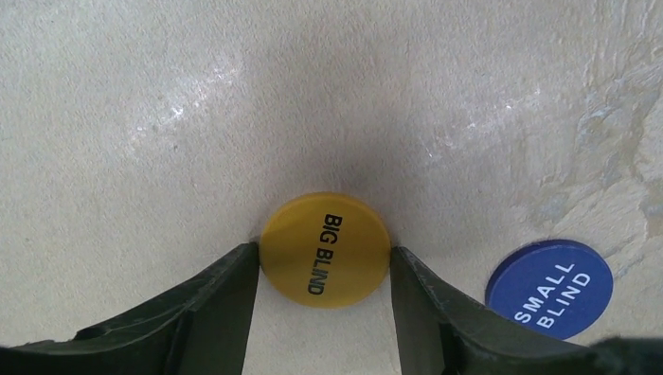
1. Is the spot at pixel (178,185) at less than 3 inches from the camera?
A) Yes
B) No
B) No
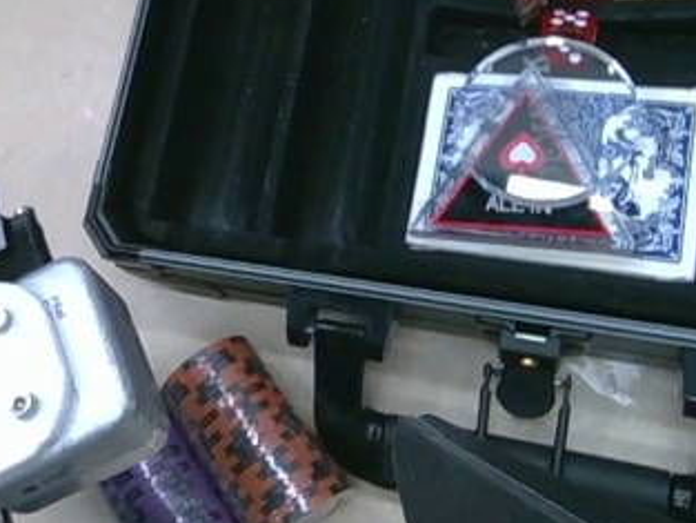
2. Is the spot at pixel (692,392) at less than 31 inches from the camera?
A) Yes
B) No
A) Yes
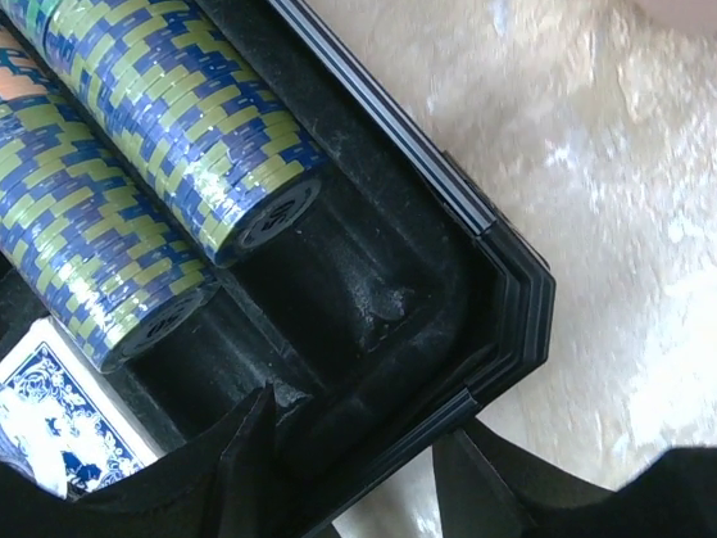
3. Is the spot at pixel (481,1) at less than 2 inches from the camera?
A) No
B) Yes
A) No
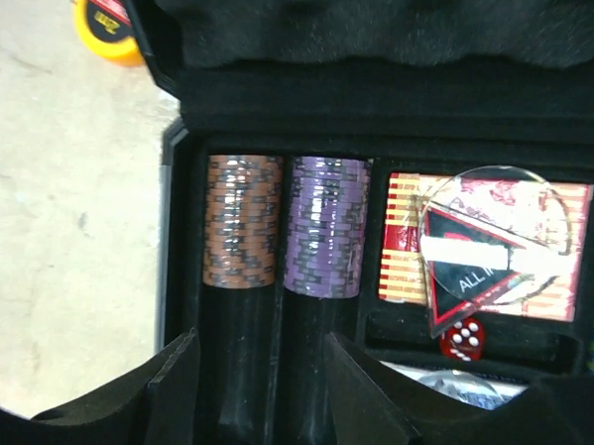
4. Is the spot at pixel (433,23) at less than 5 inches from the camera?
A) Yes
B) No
B) No
